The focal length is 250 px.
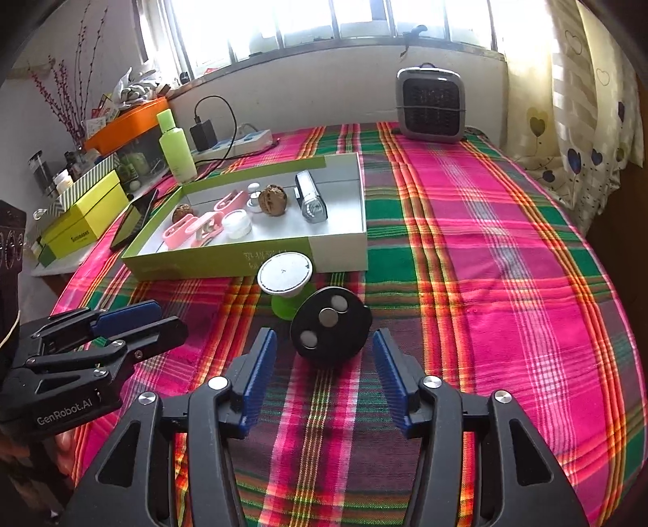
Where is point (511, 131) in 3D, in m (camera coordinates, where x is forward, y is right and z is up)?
(0.425, 0.490, 0.364)

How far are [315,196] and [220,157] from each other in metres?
0.362

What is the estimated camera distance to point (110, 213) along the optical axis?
1.283 ft

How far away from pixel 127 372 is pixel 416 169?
0.338 metres

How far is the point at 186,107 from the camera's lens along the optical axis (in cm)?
53.5

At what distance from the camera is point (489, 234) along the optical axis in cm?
17.9

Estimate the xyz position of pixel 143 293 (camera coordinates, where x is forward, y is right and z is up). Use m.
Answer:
(0.207, -0.182, -0.022)

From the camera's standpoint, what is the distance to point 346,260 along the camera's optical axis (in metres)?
0.173

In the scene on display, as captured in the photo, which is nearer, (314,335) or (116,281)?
(314,335)

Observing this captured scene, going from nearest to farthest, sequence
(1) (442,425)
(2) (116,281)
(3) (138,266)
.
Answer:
(1) (442,425) → (3) (138,266) → (2) (116,281)

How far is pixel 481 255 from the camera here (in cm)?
16.9

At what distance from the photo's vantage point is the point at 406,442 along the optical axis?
3.81 inches

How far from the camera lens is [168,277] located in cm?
20.8

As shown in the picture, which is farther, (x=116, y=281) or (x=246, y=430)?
(x=116, y=281)

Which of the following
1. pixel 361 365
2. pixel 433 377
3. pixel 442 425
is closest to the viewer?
pixel 442 425

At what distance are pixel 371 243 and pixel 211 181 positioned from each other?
22.4 cm

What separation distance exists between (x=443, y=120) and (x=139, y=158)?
70.0 centimetres

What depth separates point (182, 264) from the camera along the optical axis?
0.190 m

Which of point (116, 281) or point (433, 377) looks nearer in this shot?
point (433, 377)

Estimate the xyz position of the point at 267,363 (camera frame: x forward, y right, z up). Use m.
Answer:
(0.099, -0.023, -0.039)

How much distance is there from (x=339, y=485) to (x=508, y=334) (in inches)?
5.11

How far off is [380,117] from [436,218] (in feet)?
1.545

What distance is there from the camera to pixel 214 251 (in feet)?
0.577
